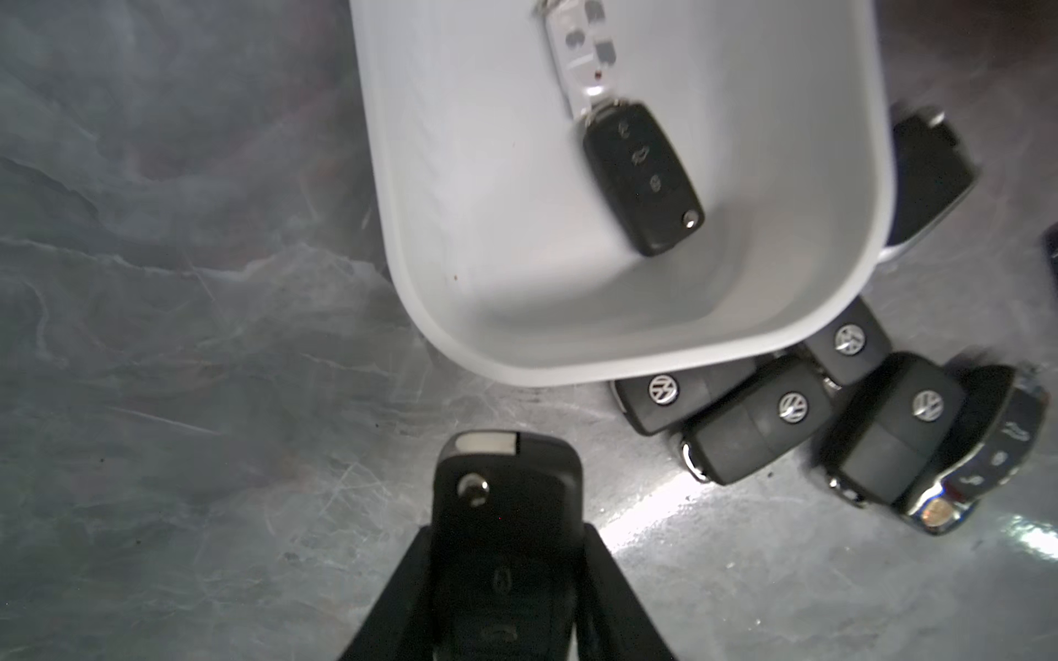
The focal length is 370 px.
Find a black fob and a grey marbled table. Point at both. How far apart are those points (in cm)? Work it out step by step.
Black fob: at (641, 178), depth ≈ 16.2 cm
Grey marbled table: at (172, 343), depth ≈ 19.0 cm
Difference across the image ≈ 24.2 cm
Depth difference = 19.0 - 16.2 = 2.8 cm
Straight-line distance = sqrt(difference across the image^2 + depth difference^2) = sqrt(24.2^2 + 2.8^2) = 24.4 cm
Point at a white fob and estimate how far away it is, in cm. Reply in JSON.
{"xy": [577, 46], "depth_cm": 18.0}
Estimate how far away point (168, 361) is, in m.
0.190
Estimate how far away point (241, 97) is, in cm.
19.0
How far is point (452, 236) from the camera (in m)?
0.182
